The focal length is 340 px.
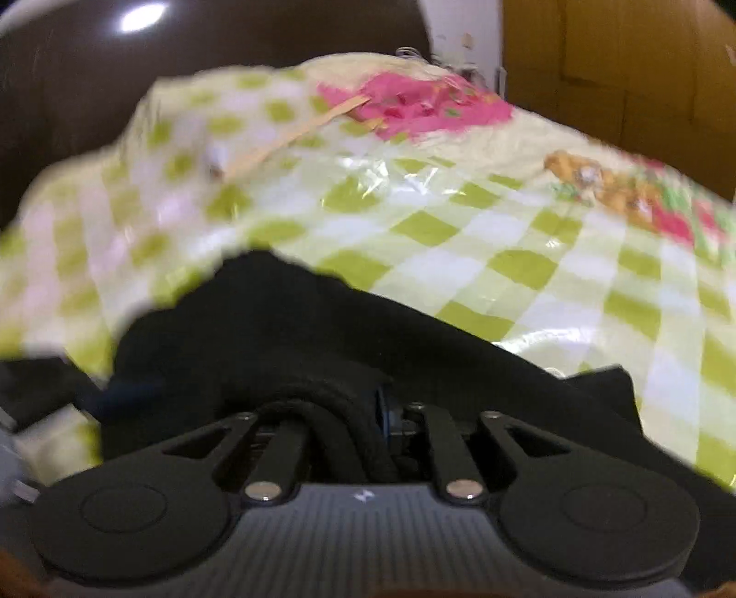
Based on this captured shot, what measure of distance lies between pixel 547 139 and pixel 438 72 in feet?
1.60

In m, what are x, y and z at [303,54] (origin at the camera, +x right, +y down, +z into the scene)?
(-0.161, -0.720, 0.768)

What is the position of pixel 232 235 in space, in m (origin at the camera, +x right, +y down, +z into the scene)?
(-0.138, -0.080, 0.350)

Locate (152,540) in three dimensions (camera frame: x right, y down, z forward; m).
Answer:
(-0.033, 0.037, 0.037)

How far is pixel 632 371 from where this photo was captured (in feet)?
0.56

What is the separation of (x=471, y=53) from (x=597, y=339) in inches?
74.51

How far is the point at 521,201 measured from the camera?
387mm

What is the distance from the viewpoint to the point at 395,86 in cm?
71.9

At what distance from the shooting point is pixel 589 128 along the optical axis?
1455 mm

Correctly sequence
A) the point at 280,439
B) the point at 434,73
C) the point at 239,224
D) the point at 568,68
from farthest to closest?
1. the point at 568,68
2. the point at 434,73
3. the point at 239,224
4. the point at 280,439

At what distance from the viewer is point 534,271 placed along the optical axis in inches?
10.68

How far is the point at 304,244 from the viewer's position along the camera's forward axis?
0.32 m

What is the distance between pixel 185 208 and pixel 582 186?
2.056 feet

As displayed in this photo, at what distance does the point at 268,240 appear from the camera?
334 millimetres

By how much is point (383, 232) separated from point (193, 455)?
0.965 ft

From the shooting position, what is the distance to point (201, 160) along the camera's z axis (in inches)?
19.81

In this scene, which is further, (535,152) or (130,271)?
(535,152)

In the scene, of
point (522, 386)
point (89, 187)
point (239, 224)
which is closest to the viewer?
point (522, 386)

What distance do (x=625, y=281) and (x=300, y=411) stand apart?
31.4 cm

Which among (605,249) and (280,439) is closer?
(280,439)

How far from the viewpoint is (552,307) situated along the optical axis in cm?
23.1

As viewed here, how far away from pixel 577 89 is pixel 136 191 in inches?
84.84

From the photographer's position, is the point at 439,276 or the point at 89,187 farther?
the point at 89,187
